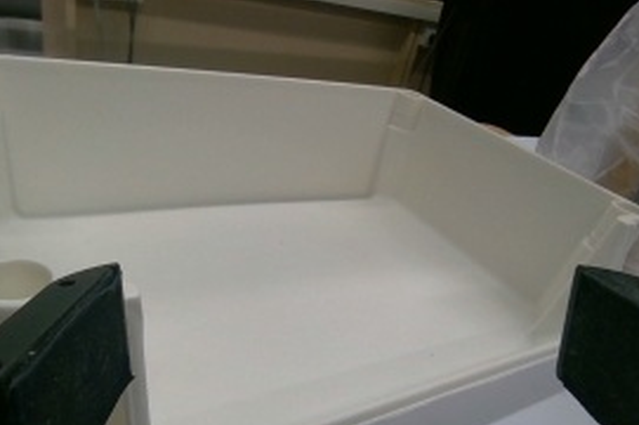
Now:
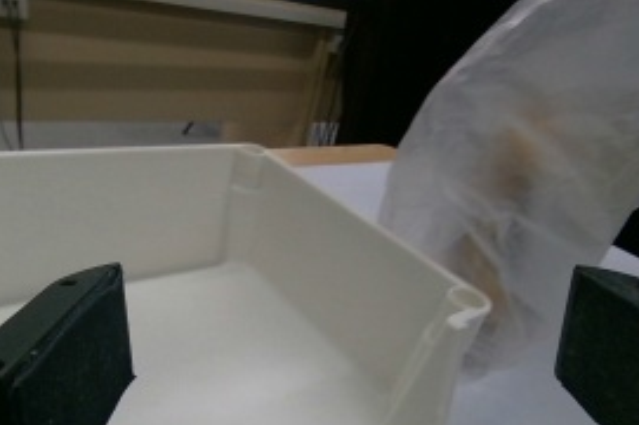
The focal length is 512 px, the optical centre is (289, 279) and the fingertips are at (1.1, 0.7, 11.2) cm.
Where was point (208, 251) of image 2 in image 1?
[359, 184]
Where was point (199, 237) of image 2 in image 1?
[351, 170]
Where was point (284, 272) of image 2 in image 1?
[431, 204]
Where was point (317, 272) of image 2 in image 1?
[467, 201]
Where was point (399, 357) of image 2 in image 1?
[549, 269]
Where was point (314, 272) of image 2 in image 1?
[465, 201]
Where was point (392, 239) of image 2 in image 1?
[551, 164]
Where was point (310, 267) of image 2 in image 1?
[460, 197]
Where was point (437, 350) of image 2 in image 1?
[601, 250]
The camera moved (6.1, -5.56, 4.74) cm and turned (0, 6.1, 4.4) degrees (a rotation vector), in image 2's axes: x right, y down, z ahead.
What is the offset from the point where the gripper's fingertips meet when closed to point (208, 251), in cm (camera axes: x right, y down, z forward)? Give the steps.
Same point in image 1: (359, 184)
Lens distortion: small
Corrected for the turn = (359, 184) rotated by (0, -6.1, -4.4) degrees = (297, 182)
Parallax in x = 297 - 208 = 89 px
Pixels from centre = 297 - 289 = 8 px
Depth = (focal length · move right - pixels from centre · move ahead) / parallax = (512 · 6.1 - 8 · 4.74) / 89 = (3123.2 - 37.92) / 89 = 3085.28 / 89 = 34.7 cm
Right of the camera = (x - centre x) · depth / focal length = (208 - 289) · 34.7 / 512 = -5.5 cm
Down from the camera = (y - centre y) · depth / focal length = (251 - 279) · 34.7 / 512 = -1.9 cm
From the fingertips = (right, down, depth) - fingertips = (-5.5, -1.9, 34.7) - (1.1, 0.7, 11.2) = (-6.6, -2.6, 23.5) cm
Would the fingertips close on that exact spot? no
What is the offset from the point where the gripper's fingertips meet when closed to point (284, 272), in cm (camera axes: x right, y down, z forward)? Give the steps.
Same point in image 1: (431, 204)
Lens distortion: small
Corrected for the turn = (431, 204) rotated by (0, -6.1, -4.4) degrees = (368, 197)
Parallax in x = 368 - 284 = 84 px
Pixels from centre = 368 - 289 = 79 px
Depth = (focal length · move right - pixels from centre · move ahead) / parallax = (512 · 6.1 - 79 · 4.74) / 84 = (3123.2 - 374.46) / 84 = 2748.74 / 84 = 32.7 cm
Right of the camera = (x - centre x) · depth / focal length = (284 - 289) · 32.7 / 512 = -0.3 cm
Down from the camera = (y - centre y) · depth / focal length = (272 - 279) · 32.7 / 512 = -0.4 cm
From the fingertips = (right, down, depth) - fingertips = (-0.3, -0.4, 32.7) - (1.1, 0.7, 11.2) = (-1.4, -1.1, 21.5) cm
Would the fingertips close on that exact spot? no
